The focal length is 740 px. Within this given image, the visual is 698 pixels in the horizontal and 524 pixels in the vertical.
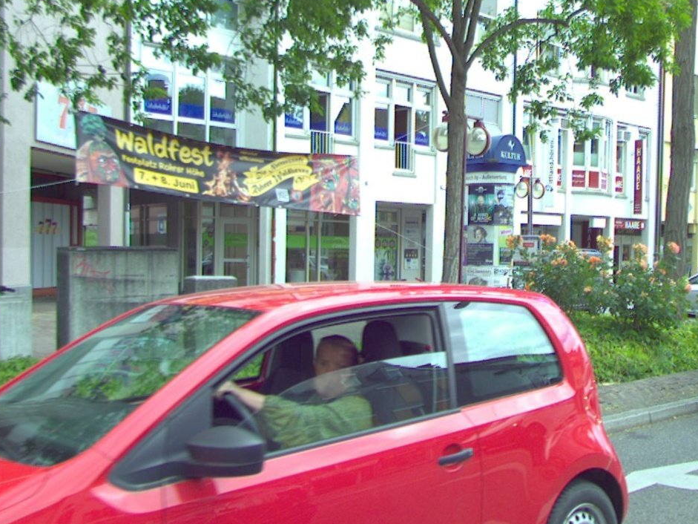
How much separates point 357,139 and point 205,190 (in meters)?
15.6

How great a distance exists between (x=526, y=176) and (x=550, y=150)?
14.6 ft

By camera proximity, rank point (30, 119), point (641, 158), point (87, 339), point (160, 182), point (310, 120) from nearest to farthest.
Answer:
point (87, 339) → point (160, 182) → point (30, 119) → point (310, 120) → point (641, 158)

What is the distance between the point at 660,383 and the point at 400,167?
1537 cm

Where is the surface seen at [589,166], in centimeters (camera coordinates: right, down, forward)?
(933, -356, 2890)

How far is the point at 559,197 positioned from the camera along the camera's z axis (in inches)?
1113

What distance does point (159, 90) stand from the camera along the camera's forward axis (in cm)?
777

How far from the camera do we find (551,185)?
27.3 m

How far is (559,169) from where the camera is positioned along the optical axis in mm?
28461

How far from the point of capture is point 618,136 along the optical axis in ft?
100

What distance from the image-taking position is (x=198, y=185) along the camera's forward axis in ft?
21.9

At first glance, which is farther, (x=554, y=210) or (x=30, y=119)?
(x=554, y=210)

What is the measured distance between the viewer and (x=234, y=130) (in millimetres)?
20650

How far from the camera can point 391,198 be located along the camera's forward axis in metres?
22.8

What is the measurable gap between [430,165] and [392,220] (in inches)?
128

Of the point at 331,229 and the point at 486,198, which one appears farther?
the point at 331,229

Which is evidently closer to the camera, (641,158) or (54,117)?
(54,117)

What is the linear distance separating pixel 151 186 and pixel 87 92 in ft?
6.35

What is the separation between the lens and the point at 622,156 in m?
31.5

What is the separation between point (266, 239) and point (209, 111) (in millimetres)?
3661

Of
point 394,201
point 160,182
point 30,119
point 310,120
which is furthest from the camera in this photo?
point 394,201

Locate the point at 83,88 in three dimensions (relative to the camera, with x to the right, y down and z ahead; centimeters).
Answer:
(-318, -199, 875)

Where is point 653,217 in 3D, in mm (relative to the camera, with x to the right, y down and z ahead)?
(13288, -1857, 32520)
